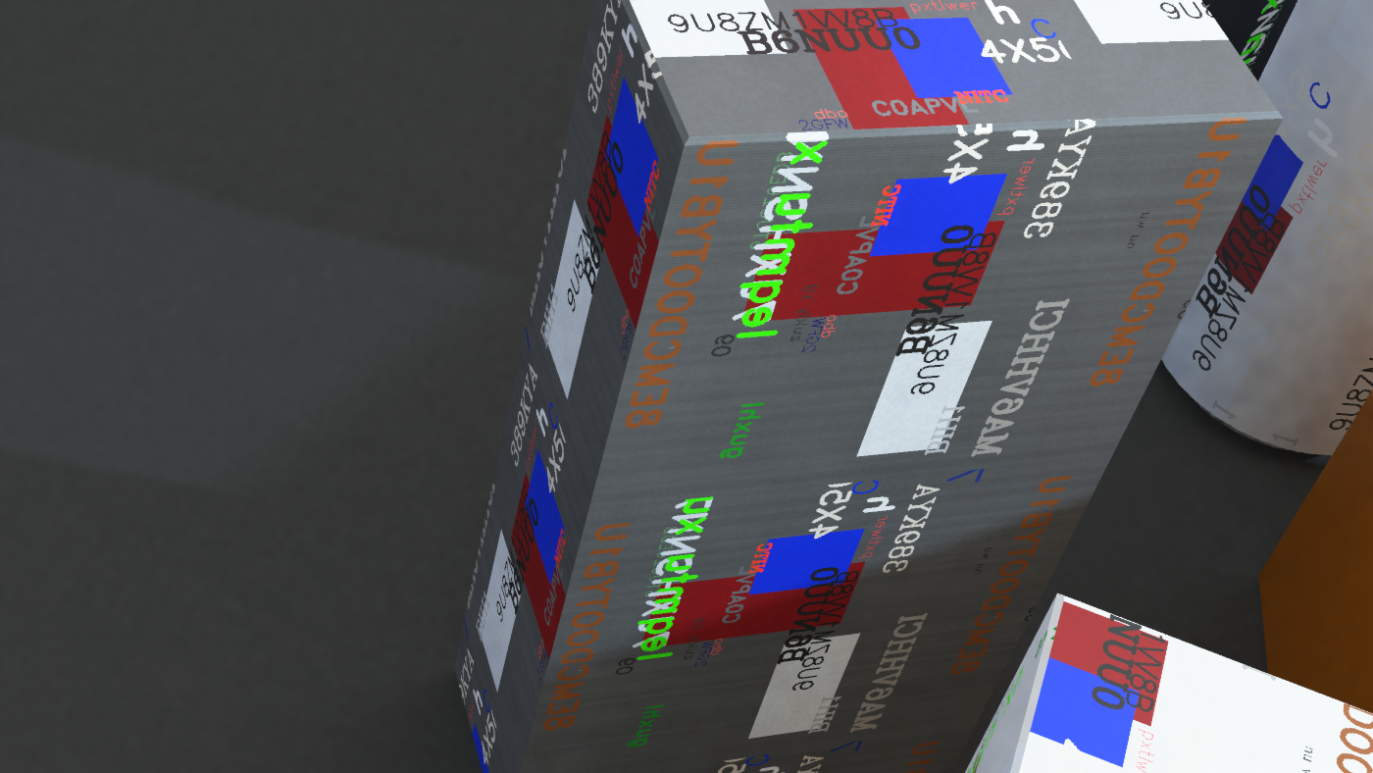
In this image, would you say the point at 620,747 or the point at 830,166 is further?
the point at 620,747

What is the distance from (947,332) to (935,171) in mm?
36

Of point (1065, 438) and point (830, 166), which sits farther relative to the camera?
point (1065, 438)

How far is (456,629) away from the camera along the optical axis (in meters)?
0.444

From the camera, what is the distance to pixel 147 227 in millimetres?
504

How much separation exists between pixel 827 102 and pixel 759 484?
0.242ft

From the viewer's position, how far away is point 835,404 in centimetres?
34.3

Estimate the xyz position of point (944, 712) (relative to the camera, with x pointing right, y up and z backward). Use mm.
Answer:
(49, -62, -425)

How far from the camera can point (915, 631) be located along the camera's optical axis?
1.312 feet

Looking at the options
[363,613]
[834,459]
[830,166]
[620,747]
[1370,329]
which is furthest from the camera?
[1370,329]

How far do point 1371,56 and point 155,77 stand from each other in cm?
28.2

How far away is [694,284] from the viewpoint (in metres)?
0.313

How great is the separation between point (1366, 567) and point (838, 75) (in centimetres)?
18.8

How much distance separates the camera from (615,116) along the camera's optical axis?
1.042 feet

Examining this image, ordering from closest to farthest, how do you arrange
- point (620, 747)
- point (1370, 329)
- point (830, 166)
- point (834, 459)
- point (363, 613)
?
1. point (830, 166)
2. point (834, 459)
3. point (620, 747)
4. point (363, 613)
5. point (1370, 329)

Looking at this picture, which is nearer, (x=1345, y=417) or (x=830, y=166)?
(x=830, y=166)

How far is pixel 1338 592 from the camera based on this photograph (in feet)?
1.474

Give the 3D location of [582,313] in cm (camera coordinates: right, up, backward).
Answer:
(-1.6, 1.1, -34.0)

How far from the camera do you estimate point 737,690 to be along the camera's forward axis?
39.7 centimetres

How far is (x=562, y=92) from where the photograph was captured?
56.7 centimetres

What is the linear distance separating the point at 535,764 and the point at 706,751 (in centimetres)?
3.4

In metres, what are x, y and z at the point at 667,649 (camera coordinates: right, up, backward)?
(-0.003, -0.045, -0.381)

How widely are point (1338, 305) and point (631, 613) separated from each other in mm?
202
